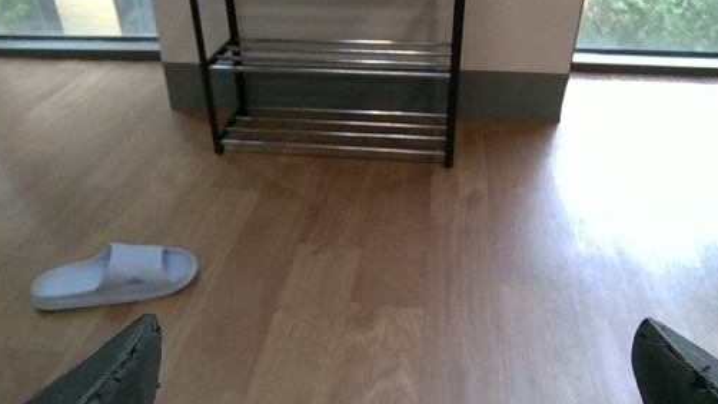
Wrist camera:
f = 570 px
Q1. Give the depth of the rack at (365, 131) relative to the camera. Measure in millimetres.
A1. 1317 millimetres

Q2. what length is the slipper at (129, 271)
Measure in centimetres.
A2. 25.0 centimetres

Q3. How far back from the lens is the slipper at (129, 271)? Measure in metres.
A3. 0.864 metres

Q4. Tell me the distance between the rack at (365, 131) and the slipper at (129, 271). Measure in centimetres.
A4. 64.5 centimetres

